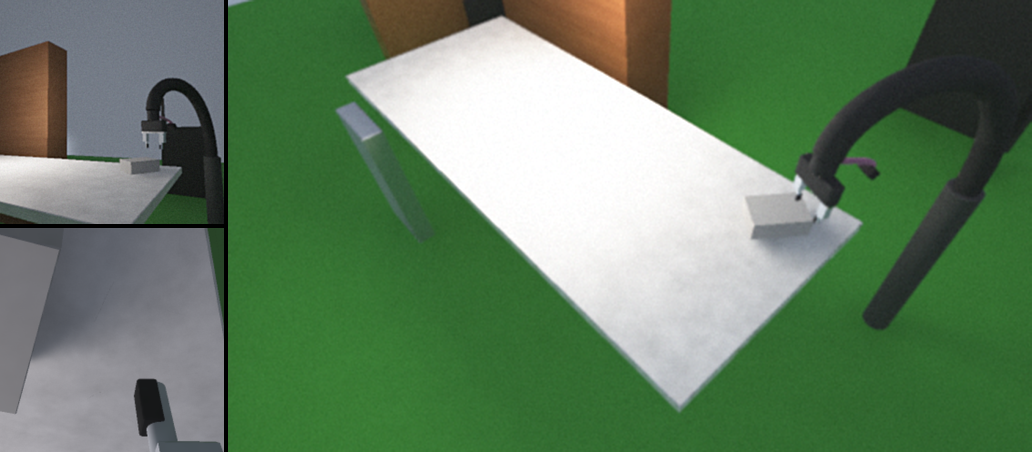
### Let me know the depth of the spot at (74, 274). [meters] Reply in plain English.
About 0.215 m.

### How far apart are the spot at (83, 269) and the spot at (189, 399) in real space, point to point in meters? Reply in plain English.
Close to 0.174 m.

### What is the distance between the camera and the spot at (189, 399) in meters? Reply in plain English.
The spot at (189, 399) sits about 0.321 m away.

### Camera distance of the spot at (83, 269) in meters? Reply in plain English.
Roughly 0.212 m.

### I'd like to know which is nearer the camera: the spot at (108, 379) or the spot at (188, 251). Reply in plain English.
The spot at (188, 251) is nearer the lens.

